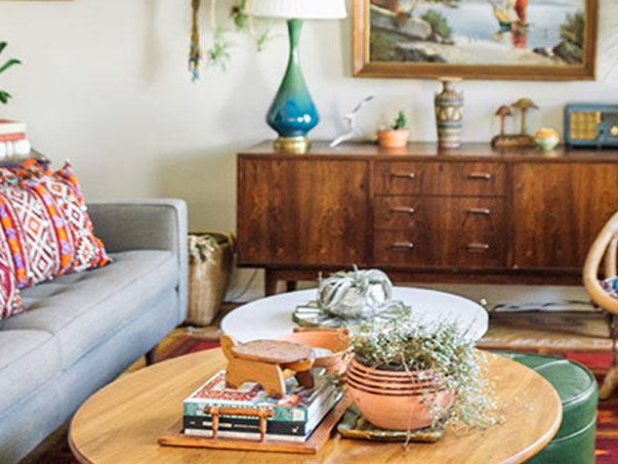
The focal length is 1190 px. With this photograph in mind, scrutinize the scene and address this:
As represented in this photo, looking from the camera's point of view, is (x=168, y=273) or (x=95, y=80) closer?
(x=168, y=273)

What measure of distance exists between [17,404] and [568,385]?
1307mm

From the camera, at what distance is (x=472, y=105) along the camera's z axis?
498 cm

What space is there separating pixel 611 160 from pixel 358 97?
3.73ft

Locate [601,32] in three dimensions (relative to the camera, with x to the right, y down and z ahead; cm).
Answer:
(119, -81, 484)

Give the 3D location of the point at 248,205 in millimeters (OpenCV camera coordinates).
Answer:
(-236, -103, 4626)

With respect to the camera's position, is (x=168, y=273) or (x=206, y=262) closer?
(x=168, y=273)

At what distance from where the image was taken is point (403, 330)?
89.0 inches

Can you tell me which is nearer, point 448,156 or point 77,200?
point 77,200

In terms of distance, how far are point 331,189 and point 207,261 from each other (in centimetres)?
58

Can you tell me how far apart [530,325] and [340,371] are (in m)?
2.48

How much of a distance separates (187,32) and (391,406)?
10.3ft

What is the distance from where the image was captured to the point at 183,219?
4111mm

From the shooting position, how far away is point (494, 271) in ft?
15.0

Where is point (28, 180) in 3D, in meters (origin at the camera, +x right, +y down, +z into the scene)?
(-0.89, -0.16, 3.76)

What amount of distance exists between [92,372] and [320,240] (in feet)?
5.07

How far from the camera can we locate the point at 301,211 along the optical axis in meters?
4.61

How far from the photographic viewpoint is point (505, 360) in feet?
9.28

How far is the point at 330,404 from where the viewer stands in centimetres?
238

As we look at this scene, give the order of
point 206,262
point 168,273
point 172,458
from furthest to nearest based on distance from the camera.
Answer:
point 206,262 > point 168,273 > point 172,458

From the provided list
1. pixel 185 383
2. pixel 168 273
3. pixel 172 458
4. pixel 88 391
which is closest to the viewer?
pixel 172 458

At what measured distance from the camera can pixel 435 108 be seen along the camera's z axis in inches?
189

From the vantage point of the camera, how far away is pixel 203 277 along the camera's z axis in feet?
15.5
